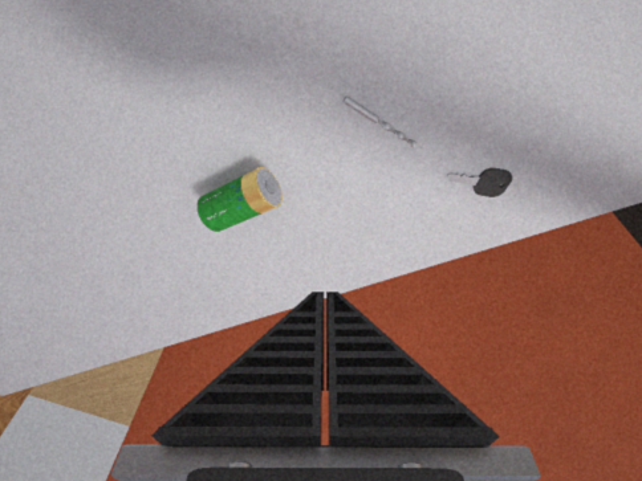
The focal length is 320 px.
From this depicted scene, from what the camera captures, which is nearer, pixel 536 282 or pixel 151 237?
pixel 151 237

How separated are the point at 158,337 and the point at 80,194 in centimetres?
27.7

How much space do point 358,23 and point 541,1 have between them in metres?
0.095

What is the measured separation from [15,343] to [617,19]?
2.731 feet

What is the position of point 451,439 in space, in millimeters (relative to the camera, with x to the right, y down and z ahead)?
(27, 42, 68)

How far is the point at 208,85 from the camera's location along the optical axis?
0.696 feet

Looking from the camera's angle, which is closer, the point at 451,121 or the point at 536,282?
the point at 451,121

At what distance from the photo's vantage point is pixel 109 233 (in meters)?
0.328

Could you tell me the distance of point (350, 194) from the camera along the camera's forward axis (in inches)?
10.52

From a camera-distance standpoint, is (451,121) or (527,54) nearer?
(527,54)

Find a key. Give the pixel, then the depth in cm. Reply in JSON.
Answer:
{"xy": [486, 182], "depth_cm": 24.5}

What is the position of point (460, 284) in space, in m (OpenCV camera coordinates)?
(0.295, 0.092, 0.682)

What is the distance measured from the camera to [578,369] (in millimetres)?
485

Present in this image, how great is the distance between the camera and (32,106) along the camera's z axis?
233mm

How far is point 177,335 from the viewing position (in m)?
0.484

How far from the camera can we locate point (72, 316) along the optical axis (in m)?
0.464

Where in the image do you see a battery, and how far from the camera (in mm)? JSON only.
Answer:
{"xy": [240, 200], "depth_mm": 241}

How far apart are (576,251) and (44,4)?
76.4cm

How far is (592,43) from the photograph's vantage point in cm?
17.8
